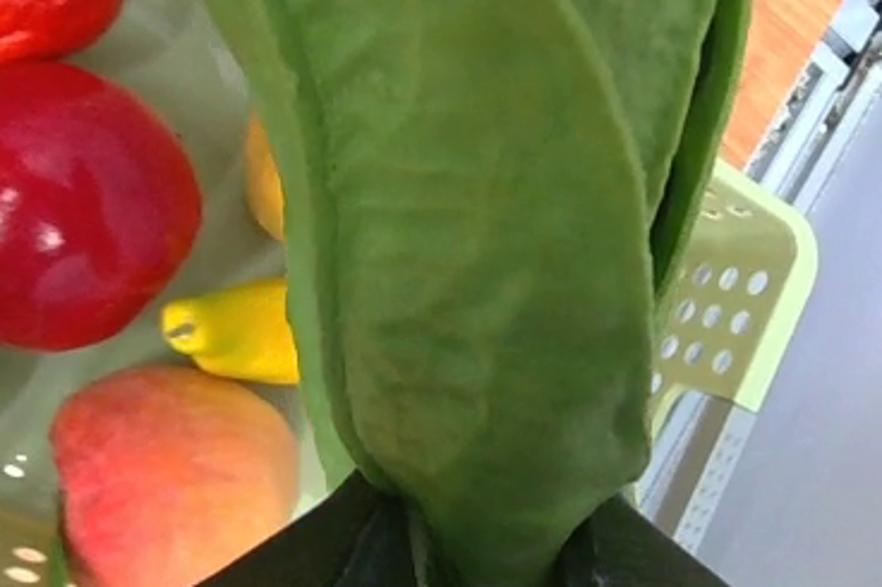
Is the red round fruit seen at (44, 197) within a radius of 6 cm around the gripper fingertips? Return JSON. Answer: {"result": false}
